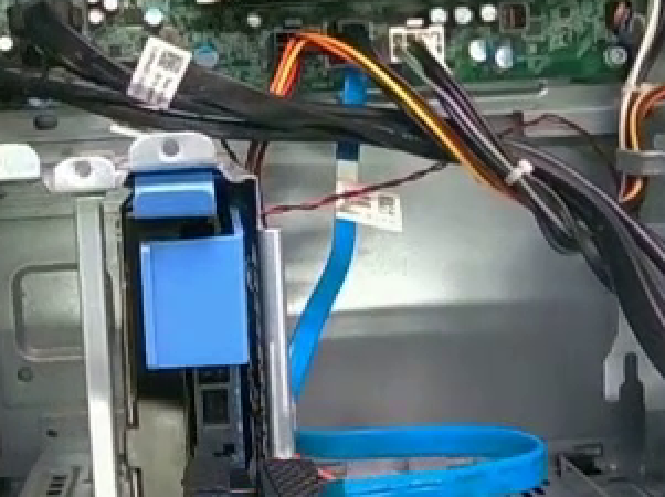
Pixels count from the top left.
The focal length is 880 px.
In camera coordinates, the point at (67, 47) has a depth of 10 in.
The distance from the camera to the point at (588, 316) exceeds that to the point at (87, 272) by 7 in.
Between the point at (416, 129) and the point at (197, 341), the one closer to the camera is the point at (197, 341).
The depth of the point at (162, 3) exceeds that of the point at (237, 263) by 5 in.
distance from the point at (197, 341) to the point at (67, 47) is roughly 4 in
